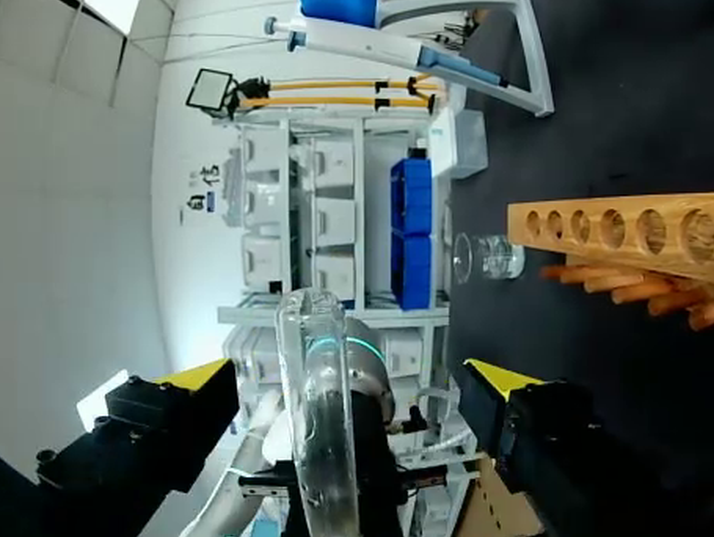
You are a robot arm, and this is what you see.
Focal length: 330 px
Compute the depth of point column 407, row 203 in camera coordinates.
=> 172.3 centimetres
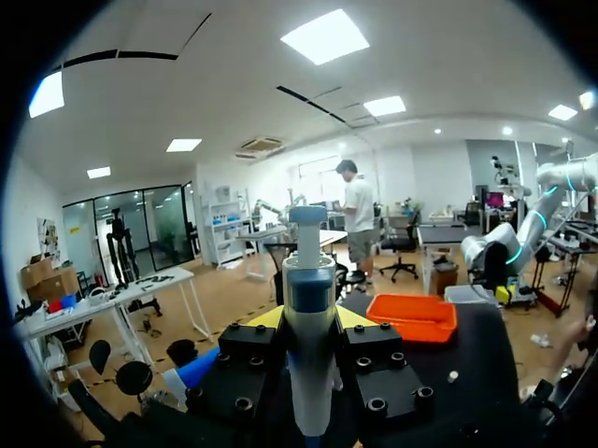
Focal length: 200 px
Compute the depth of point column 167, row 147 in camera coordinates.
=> 267.8 centimetres
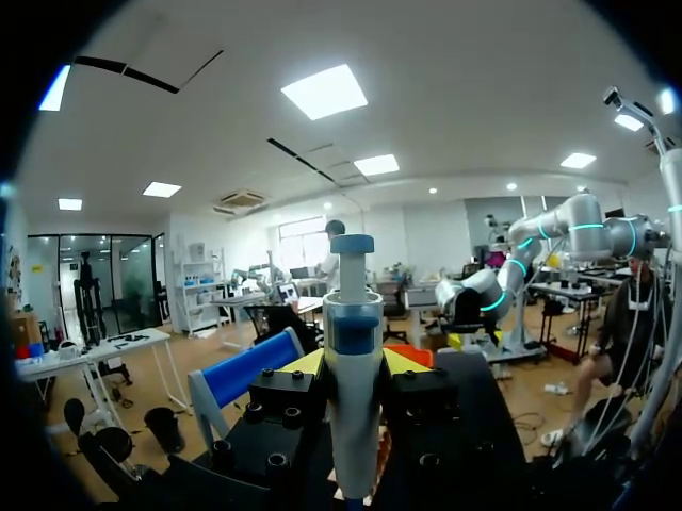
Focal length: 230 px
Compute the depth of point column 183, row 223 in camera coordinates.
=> 388.7 centimetres
